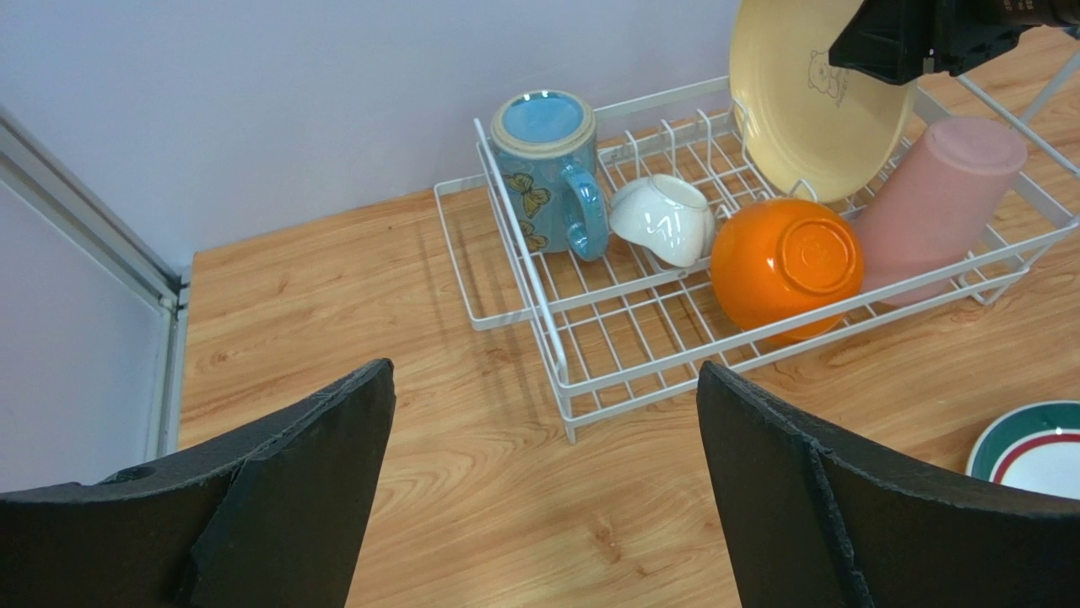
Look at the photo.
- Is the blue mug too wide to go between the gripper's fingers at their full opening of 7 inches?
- no
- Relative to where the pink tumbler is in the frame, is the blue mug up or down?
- up
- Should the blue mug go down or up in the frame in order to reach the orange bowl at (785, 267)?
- down
